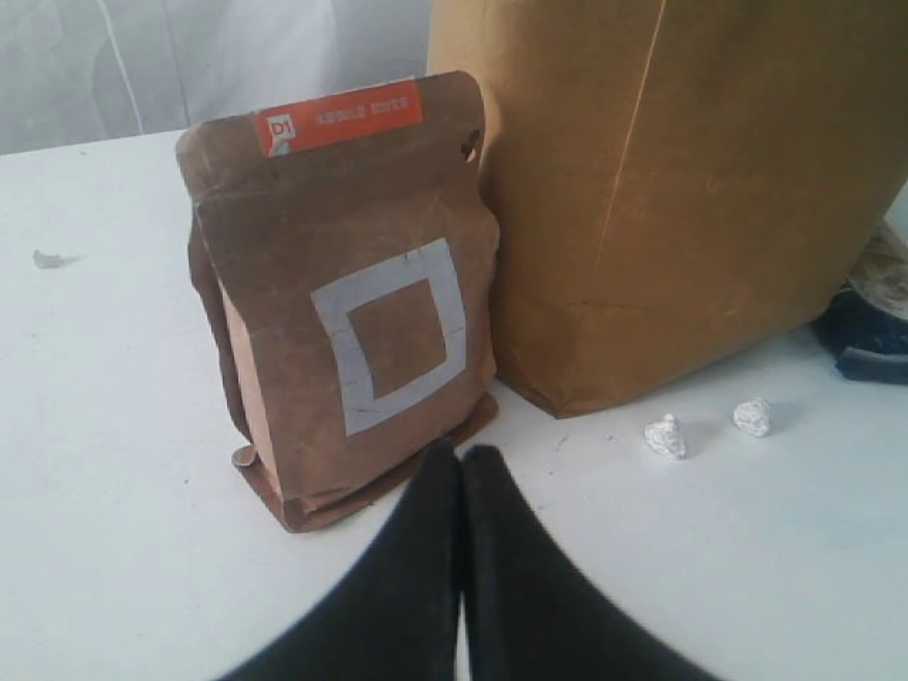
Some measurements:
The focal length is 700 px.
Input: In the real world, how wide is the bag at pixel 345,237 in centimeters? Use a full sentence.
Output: A gripper closing on the bag at pixel 345,237 needs an opening of about 11.6 centimeters.
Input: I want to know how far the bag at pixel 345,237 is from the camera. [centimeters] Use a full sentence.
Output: Looking through the camera, the bag at pixel 345,237 is about 24.8 centimeters away.
